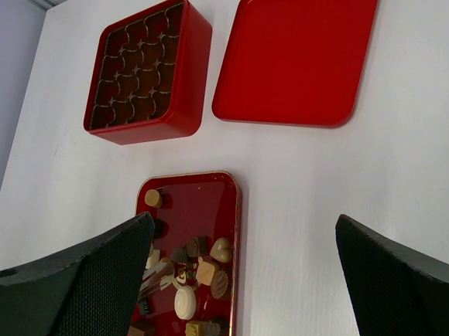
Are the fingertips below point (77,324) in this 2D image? no
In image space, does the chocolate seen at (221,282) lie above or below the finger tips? below
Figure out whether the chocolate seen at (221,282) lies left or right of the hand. left
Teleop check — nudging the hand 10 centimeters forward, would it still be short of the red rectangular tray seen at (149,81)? yes
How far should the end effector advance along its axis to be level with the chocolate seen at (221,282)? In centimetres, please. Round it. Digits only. 5
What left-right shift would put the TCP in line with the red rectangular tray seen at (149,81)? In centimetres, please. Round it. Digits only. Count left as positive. +14
